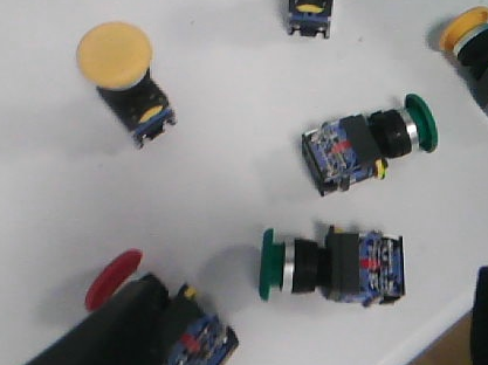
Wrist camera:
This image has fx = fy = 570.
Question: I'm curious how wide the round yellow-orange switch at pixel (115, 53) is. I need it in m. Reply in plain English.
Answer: That'd be about 0.038 m.

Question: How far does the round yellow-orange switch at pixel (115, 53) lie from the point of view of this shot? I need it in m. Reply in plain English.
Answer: It's 0.304 m away.

